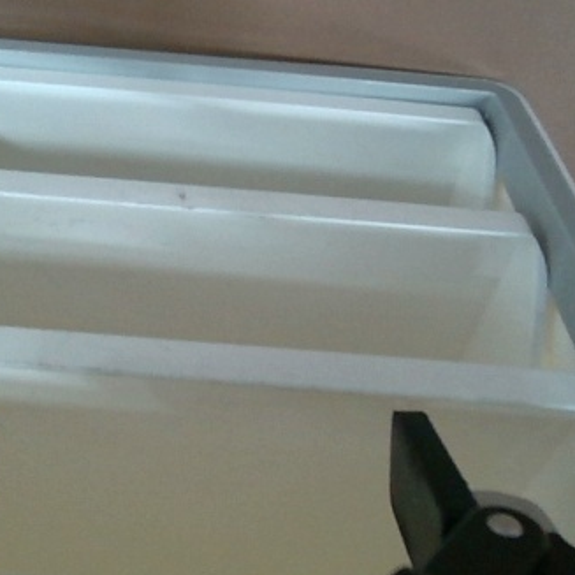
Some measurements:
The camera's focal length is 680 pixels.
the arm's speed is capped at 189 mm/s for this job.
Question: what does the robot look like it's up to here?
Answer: it seems to be working with a set of white drawers, probably opening or closing one.

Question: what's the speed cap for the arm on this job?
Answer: the arm's speed is capped at 189 mm/s.

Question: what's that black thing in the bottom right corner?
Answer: part of the gripper

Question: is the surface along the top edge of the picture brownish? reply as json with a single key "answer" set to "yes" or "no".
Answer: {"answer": "yes"}

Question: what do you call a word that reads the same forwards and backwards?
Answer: a word like that is called a palindrome.

Question: How far is the uppermost drawer at (196, 524) from the tool's pointing line, up or down, in the wrist camera image in inches?
Answer: down 2.0

